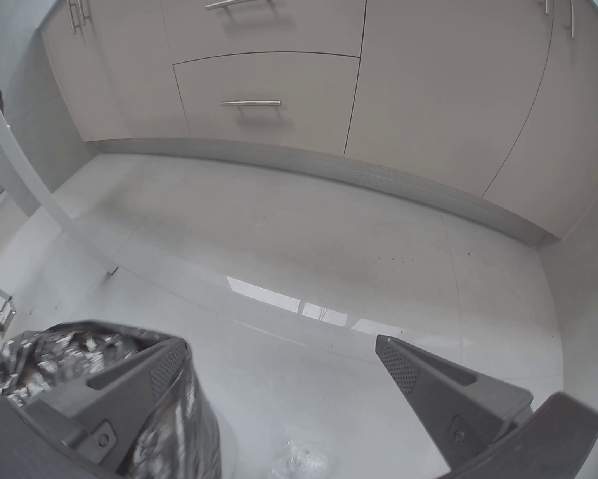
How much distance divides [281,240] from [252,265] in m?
0.09

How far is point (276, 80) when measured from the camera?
1.185 ft

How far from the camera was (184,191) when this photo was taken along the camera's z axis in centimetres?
53.7

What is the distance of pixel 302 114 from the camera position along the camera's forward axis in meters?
0.41

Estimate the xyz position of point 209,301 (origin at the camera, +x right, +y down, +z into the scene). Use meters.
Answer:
(-0.166, 0.116, 0.342)

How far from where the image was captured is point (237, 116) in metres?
0.45

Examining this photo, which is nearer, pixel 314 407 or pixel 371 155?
pixel 314 407

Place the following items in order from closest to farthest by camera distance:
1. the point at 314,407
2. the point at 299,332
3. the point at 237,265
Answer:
the point at 314,407 → the point at 299,332 → the point at 237,265

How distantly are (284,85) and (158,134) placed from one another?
474 millimetres

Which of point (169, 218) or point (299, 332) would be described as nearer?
point (299, 332)

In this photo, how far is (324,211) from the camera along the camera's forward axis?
50.7 centimetres

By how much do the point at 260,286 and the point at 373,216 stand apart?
0.34 metres

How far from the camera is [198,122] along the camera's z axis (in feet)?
1.57

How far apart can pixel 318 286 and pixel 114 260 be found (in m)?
0.49

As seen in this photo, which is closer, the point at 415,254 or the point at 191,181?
the point at 415,254

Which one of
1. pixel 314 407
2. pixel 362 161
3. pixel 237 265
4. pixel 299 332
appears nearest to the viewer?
pixel 314 407

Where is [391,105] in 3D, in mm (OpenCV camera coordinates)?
(192, -267, 345)

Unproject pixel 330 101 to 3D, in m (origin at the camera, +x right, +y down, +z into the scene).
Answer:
(0.072, -0.289, 0.374)

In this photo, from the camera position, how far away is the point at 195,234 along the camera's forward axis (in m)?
0.44

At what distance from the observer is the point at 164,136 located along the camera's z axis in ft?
1.76

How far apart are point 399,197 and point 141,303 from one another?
2.339ft

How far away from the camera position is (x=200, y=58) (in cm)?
33.6

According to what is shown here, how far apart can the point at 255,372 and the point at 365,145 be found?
0.50m
